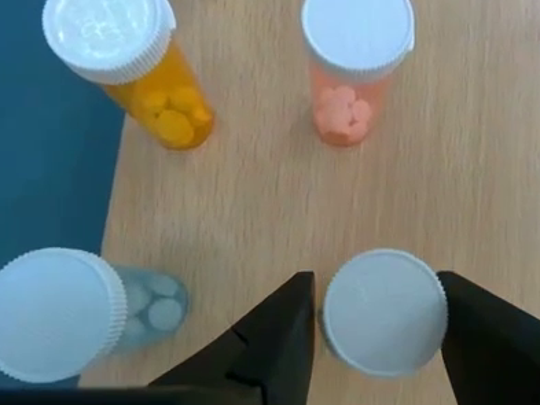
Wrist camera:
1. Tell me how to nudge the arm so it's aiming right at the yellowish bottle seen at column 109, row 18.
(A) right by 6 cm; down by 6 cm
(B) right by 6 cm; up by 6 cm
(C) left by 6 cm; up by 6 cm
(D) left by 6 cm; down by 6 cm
(C)
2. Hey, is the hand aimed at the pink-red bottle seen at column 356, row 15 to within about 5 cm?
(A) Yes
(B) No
(B)
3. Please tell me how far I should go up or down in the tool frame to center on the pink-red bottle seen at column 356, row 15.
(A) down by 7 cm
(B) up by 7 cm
(B)
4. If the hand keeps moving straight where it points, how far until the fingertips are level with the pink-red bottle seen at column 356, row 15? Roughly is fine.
2 cm
